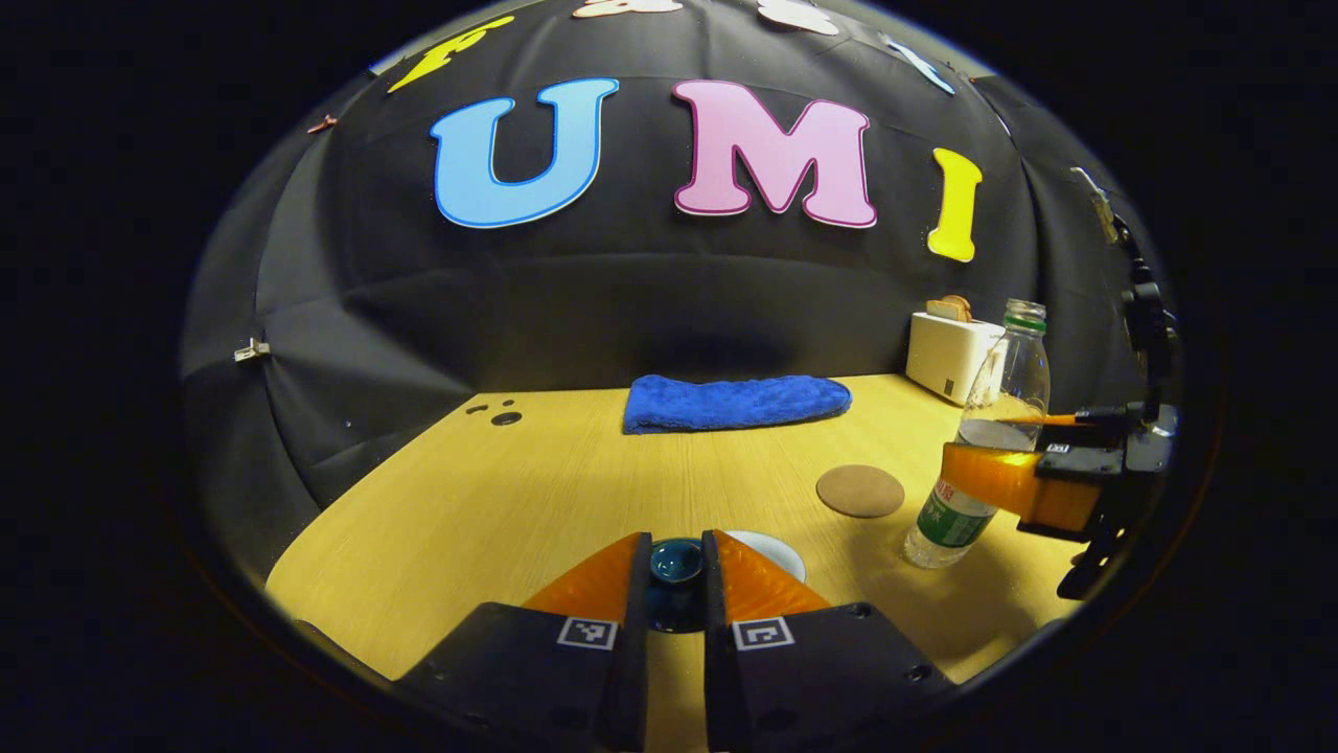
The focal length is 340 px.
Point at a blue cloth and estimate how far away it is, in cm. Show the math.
Pixel: (671, 406)
Endpoints: (627, 404), (850, 404)
Size in pixels = 850 - 627 = 223 px
True size ~ 35.6 cm
Distance = focal length * true size / size in pixels = 340 * 35.6 / 223 = 54.3 cm
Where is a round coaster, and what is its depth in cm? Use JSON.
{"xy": [861, 493], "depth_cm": 29.2}
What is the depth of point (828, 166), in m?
0.423
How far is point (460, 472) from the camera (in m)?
0.370
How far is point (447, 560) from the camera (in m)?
0.210
